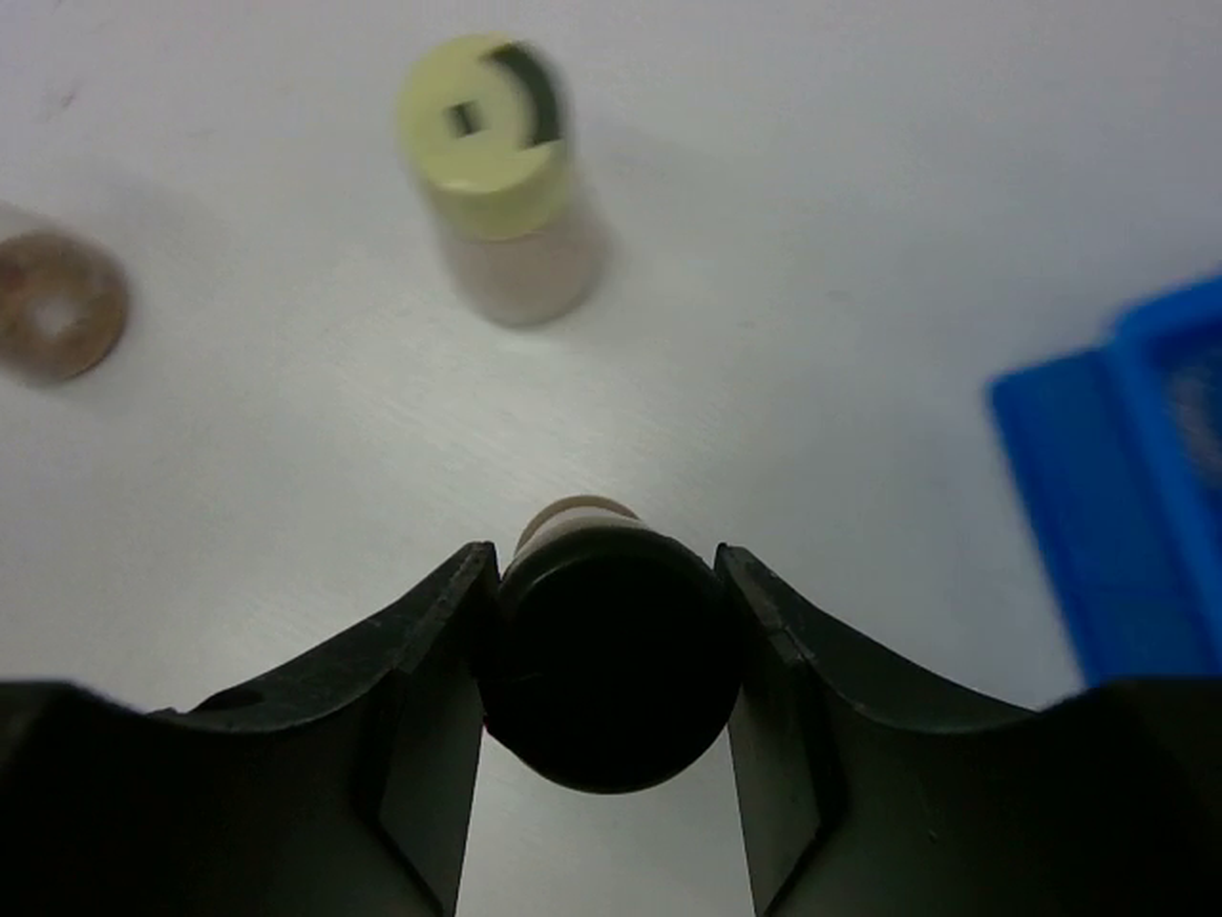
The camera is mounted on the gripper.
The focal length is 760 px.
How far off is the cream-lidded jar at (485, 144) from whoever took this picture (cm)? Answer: 20.1
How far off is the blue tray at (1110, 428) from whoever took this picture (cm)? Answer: 23.4
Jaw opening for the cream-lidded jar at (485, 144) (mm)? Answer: 43
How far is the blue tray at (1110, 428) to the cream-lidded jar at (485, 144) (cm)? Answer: 20.8
